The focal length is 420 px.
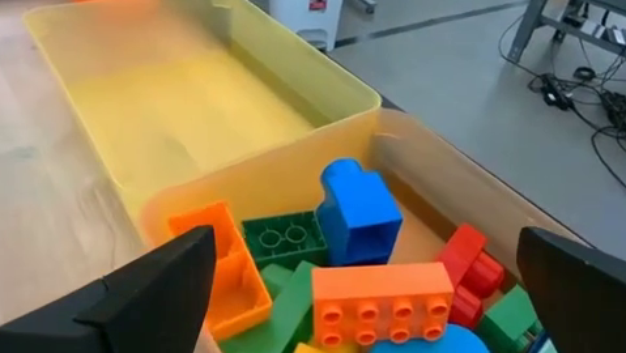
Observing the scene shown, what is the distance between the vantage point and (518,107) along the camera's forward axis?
2.069 m

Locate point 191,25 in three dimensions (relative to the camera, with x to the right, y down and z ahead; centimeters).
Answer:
(-12.6, -15.7, 44.1)

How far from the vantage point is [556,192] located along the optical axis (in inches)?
63.87

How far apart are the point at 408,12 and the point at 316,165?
2.908m

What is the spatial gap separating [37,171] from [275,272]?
0.204 metres

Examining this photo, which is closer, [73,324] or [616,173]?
[73,324]

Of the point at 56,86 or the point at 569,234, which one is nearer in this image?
the point at 569,234

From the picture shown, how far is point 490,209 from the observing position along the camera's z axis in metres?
0.261

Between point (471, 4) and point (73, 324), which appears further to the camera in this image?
point (471, 4)

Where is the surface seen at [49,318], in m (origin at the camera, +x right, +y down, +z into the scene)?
(-0.039, 0.021, 0.063)

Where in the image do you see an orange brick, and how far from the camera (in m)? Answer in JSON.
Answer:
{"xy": [382, 297], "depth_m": 0.189}

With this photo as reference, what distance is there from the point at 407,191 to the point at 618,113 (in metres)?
2.288

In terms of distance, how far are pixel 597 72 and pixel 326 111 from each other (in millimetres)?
2696

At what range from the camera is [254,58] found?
0.430 m

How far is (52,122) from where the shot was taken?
14.01 inches

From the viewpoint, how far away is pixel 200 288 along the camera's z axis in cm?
9.6

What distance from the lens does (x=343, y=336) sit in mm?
196

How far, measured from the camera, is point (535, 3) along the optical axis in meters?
2.248
